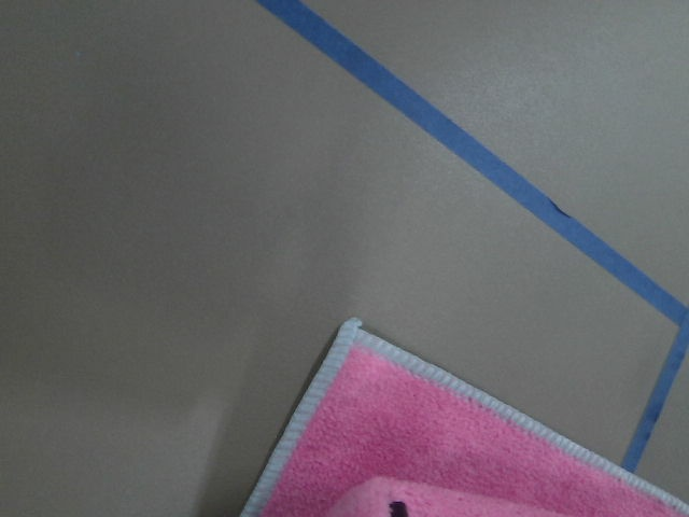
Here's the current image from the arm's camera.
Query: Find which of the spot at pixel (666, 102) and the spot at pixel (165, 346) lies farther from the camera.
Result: The spot at pixel (666, 102).
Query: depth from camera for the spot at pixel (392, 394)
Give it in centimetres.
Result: 19.6 centimetres.
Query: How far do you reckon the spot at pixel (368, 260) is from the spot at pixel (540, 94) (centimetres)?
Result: 10.7 centimetres.
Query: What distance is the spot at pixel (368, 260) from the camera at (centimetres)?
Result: 19.2 centimetres.
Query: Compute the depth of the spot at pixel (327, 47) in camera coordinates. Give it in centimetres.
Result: 18.4 centimetres.
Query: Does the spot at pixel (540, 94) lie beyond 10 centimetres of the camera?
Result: Yes.
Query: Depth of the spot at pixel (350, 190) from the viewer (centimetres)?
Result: 18.9 centimetres.
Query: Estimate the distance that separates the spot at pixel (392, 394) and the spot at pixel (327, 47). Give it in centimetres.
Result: 13.4 centimetres.
